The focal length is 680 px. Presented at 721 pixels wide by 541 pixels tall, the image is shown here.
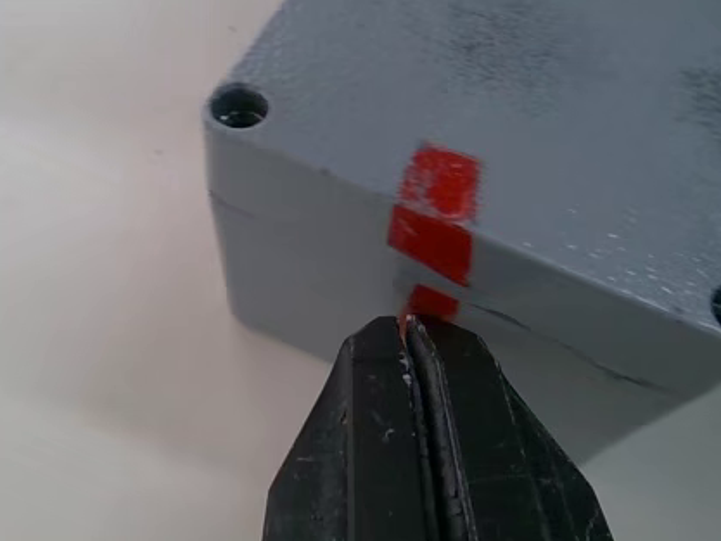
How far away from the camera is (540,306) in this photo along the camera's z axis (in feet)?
0.283

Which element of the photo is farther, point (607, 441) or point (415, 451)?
point (607, 441)

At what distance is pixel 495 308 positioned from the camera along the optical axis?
0.090 metres

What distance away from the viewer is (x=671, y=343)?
0.082 metres

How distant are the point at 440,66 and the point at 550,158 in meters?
0.021

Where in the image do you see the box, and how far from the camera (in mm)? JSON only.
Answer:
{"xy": [509, 220], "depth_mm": 83}

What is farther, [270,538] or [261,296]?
[261,296]

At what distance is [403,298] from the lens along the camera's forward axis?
0.097 meters

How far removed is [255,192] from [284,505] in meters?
0.045

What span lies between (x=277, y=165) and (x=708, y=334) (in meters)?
0.055

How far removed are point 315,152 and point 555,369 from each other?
0.148 ft

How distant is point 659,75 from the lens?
3.97 inches

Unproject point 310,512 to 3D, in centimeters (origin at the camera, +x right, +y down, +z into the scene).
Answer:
(-0.5, 2.2, 6.1)

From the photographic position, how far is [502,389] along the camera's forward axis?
0.251 ft

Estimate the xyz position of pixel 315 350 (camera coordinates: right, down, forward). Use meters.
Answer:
(-0.009, 0.015, 0.129)

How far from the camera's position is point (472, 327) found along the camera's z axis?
95 mm

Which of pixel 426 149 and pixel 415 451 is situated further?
pixel 426 149

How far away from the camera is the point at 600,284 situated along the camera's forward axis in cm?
7.9
